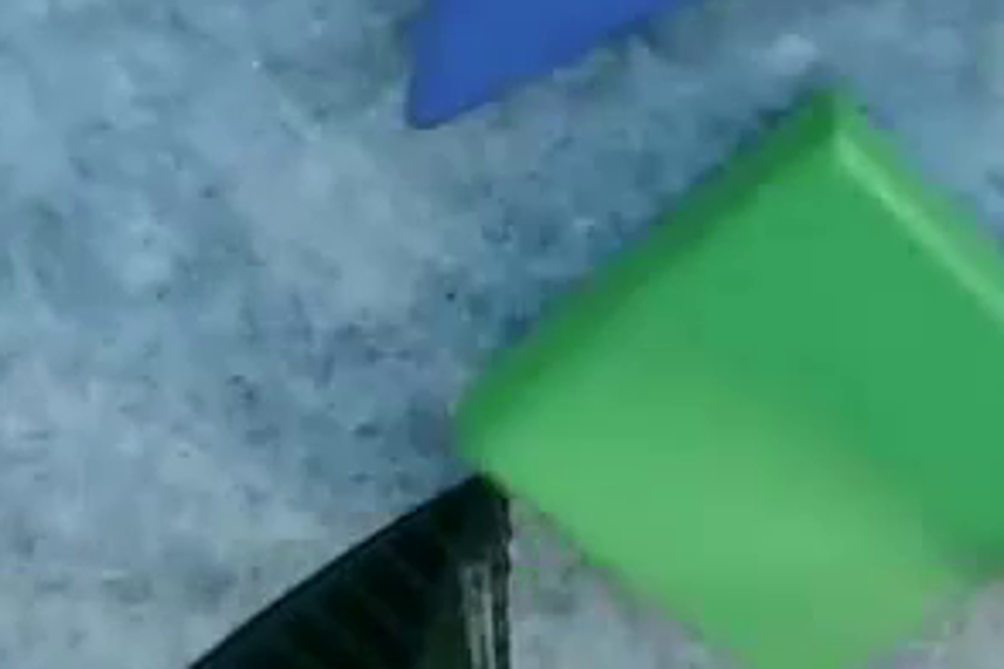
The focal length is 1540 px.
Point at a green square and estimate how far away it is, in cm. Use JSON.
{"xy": [811, 414], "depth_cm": 10.0}
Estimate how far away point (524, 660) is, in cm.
12.8
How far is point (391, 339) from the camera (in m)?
0.111
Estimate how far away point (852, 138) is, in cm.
9.1
